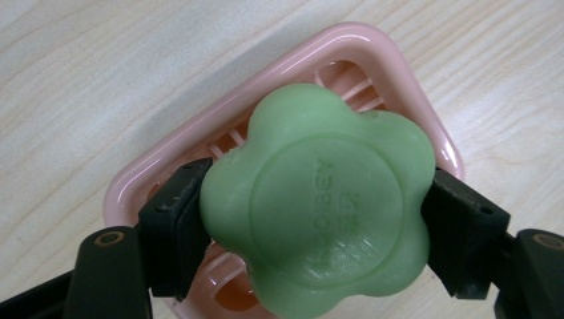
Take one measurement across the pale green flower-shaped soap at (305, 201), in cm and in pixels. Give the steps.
Actual span ≈ 5.8 cm
Edges: (201, 193), (419, 210)
Span in pixels = √((419 - 201)² + (210 - 193)²) = 219 px
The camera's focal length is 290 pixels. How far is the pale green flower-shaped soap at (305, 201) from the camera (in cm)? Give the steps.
Distance from the camera = focal length · actual span / span in pixels = 290 · 5.8 / 219 = 7.7 cm
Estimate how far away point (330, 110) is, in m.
0.072
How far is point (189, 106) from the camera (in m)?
0.129
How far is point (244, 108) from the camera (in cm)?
10.3
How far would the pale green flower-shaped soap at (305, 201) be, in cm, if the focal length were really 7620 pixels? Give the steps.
Distance from the camera = focal length · actual span / span in pixels = 7620 · 5.8 / 219 = 201.8 cm
